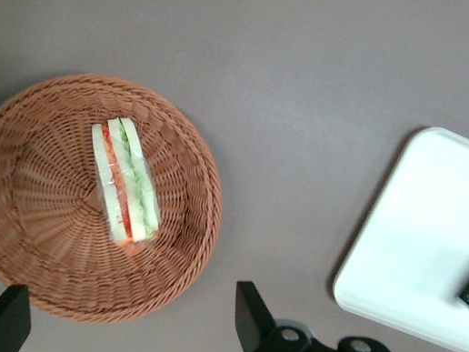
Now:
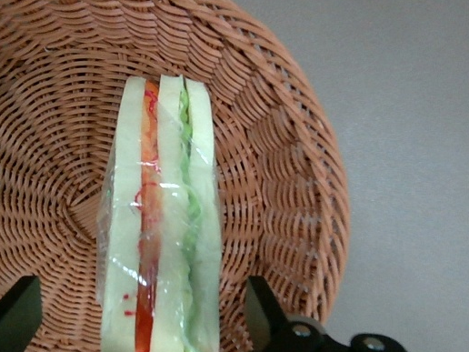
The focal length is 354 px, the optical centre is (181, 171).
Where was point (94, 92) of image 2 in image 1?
[77, 137]
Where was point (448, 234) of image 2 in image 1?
[283, 153]
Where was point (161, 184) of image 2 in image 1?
[120, 171]
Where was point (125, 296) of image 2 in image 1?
[117, 216]
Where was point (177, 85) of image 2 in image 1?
[117, 122]
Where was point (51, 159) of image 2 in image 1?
[65, 177]
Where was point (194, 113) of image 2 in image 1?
[128, 134]
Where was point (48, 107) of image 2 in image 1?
[56, 151]
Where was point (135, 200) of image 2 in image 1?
[111, 181]
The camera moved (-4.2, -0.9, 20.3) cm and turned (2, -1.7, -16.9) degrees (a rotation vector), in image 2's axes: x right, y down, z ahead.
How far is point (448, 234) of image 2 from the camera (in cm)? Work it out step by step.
Match in image 1: (283, 153)
Lens distortion: small
Without the rotation = (283, 153) rotated by (-2, 1.7, 16.9) degrees = (293, 197)
Parallax in x = 293 − 448 = -155 px
Pixels from centre = 293 − 181 = 112 px
Depth = (focal length × move right − pixels from centre × move ahead) ÷ parallax = (354 × (-4.2) − 112 × 20.3) ÷ (-155) = (-1486.8 − 2273.6) ÷ (-155) = -3760.4 ÷ (-155) = 24.3 cm
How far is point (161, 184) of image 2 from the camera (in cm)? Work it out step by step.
Match in image 1: (120, 171)
Lens distortion: small
Without the rotation = (120, 171) rotated by (-2, 1.7, 16.9) degrees = (131, 167)
Parallax in x = 131 − 161 = -30 px
Pixels from centre = 131 − 181 = -50 px
Depth = (focal length × move right − pixels from centre × move ahead) ÷ parallax = (354 × (-4.2) − (-50) × 20.3) ÷ (-30) = (-1486.8 − (-1015)) ÷ (-30) = -471.8 ÷ (-30) = 15.7 cm
